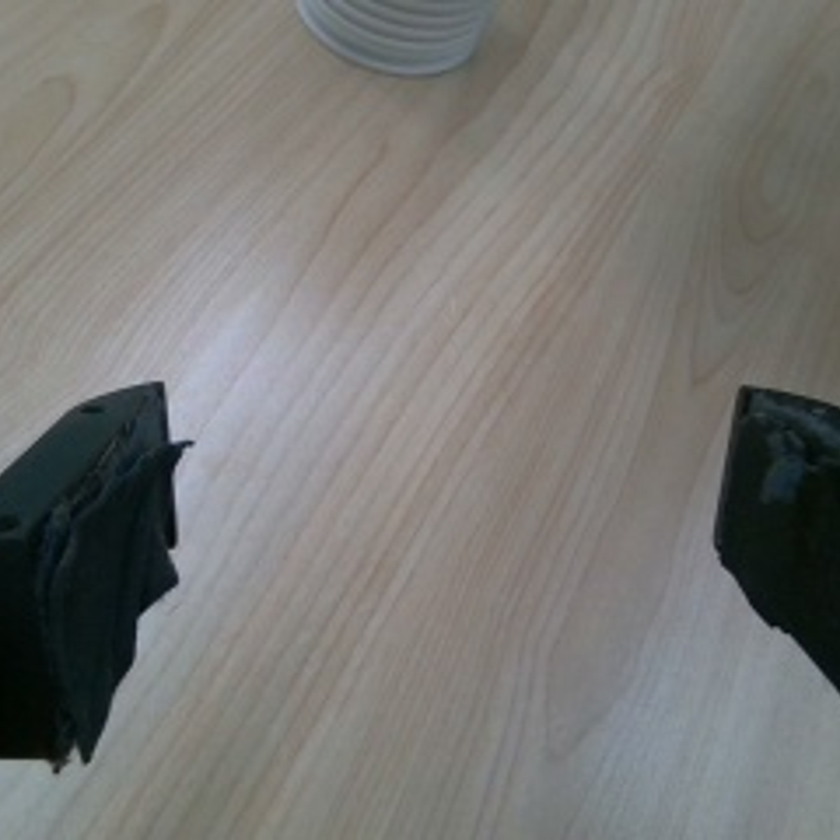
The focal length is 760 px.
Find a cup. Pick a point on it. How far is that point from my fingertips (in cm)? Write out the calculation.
Where the fingertips would meet: pixel (438, 433), depth ≈ 11.2 cm
Cup: pixel (404, 36), depth ≈ 26.3 cm
Ahead = object depth - fingertip depth = 26.3 - 11.2 = 15.1 cm
Right of the fingertips ≈ 0.2 cm
Down from the fingertips ≈ -13.5 cm
Total distance = sqrt(ahead^2 + right^2 + down^2) = sqrt(15.1^2 + 0.2^2 + (-13.5)^2) = 20.3 cm
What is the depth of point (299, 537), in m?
0.19
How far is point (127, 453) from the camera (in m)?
0.08
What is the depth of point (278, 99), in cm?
25.7
